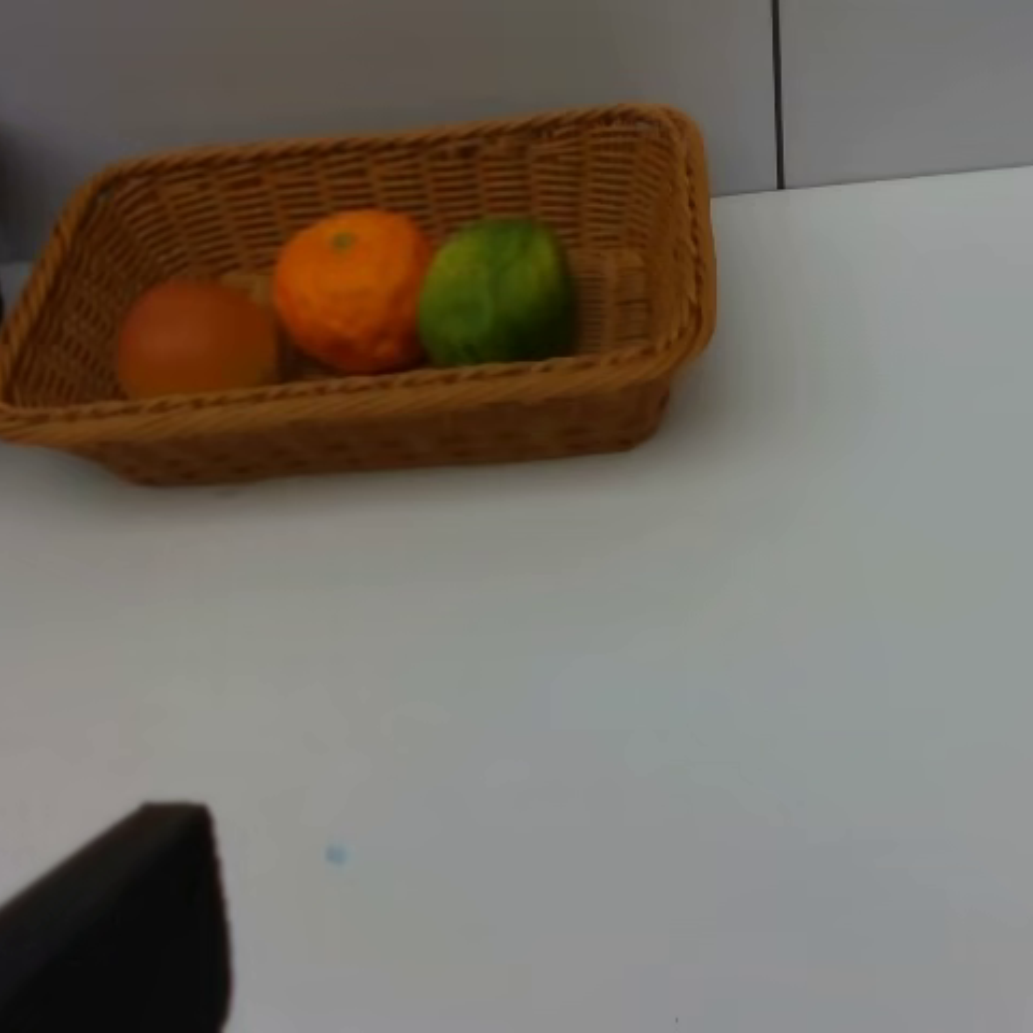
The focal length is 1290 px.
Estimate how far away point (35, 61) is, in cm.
60.0
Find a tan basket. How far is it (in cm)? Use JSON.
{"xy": [371, 429], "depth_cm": 51.2}
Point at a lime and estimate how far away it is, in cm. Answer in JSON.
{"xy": [500, 291], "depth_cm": 51.9}
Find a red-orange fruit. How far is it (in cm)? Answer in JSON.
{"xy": [192, 341], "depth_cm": 52.5}
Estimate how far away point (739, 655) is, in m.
0.47
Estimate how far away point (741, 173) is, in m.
0.66
